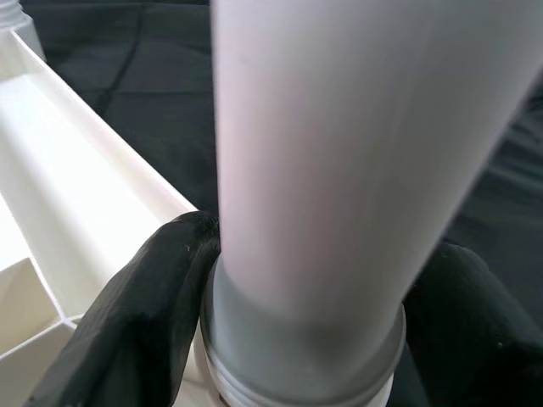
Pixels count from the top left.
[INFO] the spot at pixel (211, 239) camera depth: 2.9 inches
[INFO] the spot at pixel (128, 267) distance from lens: 2.6 inches
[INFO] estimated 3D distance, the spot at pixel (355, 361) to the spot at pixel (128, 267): 1.8 inches
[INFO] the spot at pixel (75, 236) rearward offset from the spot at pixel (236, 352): 5.4 inches
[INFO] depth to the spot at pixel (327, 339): 2.3 inches
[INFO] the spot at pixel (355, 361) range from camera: 2.5 inches
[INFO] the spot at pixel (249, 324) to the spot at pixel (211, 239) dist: 0.8 inches
